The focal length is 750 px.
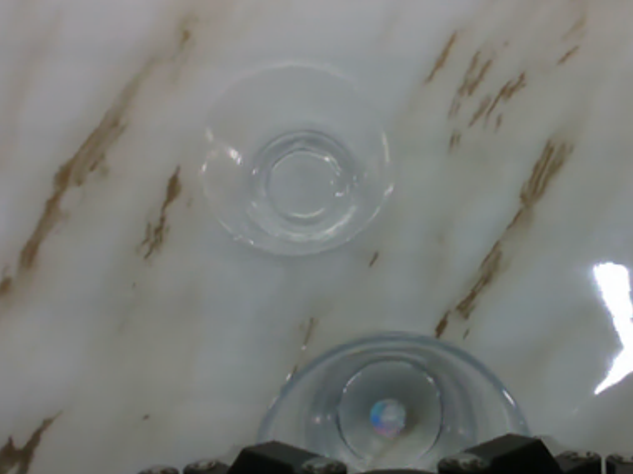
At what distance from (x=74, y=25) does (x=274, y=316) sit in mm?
167

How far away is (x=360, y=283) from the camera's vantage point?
36.3 cm

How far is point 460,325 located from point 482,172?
0.076 m

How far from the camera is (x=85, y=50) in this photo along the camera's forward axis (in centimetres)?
37.2

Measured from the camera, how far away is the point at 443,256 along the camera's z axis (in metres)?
0.363

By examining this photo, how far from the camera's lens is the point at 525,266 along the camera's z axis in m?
0.361

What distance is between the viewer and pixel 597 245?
0.360 meters

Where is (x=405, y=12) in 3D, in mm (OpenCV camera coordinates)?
(44, -111, 369)

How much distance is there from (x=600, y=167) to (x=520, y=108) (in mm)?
49

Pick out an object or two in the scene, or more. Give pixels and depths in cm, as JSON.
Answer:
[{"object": "small cup", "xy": [297, 178], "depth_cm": 36.5}, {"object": "tumbler", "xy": [387, 411], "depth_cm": 36.2}]

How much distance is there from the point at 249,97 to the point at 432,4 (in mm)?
101

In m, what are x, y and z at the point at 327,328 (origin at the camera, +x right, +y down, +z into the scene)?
(0.005, 0.044, 0.363)

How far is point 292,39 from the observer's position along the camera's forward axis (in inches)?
14.55

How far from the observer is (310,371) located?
36.2cm

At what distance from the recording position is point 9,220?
370 mm
